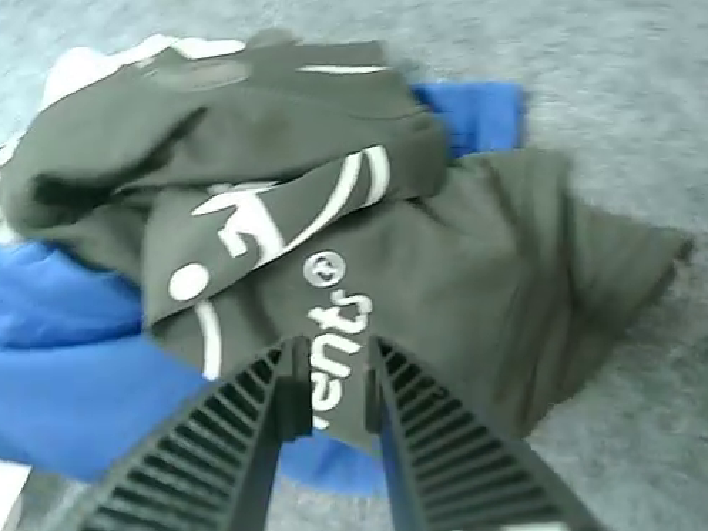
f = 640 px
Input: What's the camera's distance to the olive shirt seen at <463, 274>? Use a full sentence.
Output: From the lens, the olive shirt seen at <463, 274> is about 22.4 centimetres away.
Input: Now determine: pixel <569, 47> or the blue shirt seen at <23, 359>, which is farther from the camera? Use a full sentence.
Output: Of pixel <569, 47> and the blue shirt seen at <23, 359>, the more remote from the camera is pixel <569, 47>.
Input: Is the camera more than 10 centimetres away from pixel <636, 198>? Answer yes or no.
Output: yes
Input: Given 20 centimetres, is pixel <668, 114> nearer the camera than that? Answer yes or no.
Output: no
